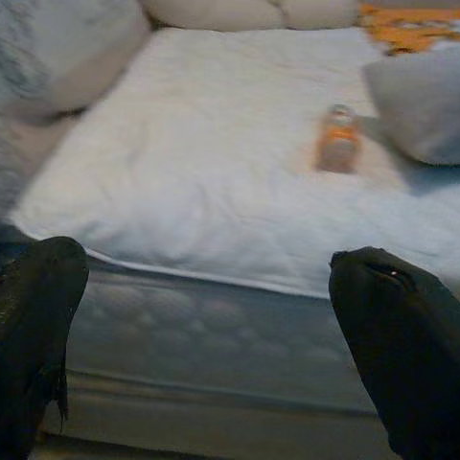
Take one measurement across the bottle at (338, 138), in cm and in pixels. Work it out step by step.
Physical size ≈ 5.3 cm
Opposite edges: (321, 135), (359, 143)
Apparent size = sqrt((359 - 321)^2 + (143 - 135)^2) = 39 px
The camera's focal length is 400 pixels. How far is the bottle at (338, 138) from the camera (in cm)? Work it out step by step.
Distance = focal length * physical size / apparent size = 400 * 5.3 / 39 = 54.4 cm
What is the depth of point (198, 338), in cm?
56.8
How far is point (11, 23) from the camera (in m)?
0.580
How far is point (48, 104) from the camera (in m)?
0.646
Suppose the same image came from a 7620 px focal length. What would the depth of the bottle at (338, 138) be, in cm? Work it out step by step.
Distance = focal length * physical size / apparent size = 7620 * 5.3 / 39 = 1035.5 cm
